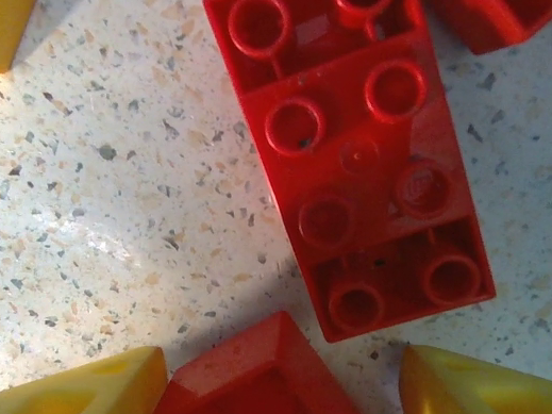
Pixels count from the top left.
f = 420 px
depth at pixel (151, 276):
9.8 cm
depth at the red brick seen at (244, 401):
7.7 cm
depth at pixel (439, 47):
8.1 cm
